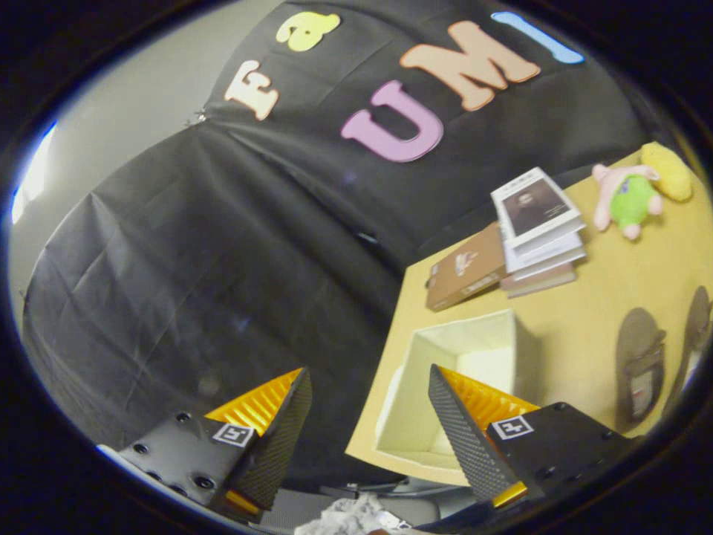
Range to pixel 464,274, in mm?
I'd estimate 583 millimeters.
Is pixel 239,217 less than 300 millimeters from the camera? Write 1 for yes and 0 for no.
0
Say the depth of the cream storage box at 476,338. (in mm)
Estimated at 381 millimeters.
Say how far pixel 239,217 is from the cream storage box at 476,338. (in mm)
Around 836 millimeters, point to point.
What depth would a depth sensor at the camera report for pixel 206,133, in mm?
It's about 798 millimeters away.
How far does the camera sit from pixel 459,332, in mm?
It's 379 millimeters away.
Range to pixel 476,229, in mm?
892 millimeters, roughly.
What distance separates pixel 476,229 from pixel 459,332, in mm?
The distance is about 672 millimeters.
